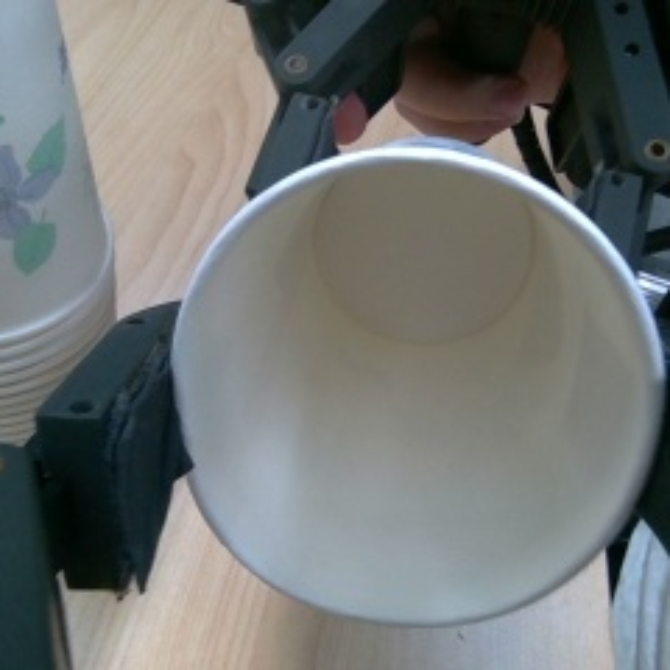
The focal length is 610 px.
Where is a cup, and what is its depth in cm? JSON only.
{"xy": [420, 369], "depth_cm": 14.6}
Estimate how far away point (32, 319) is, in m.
0.155
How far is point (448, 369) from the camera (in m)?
0.143
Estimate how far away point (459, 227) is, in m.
0.133
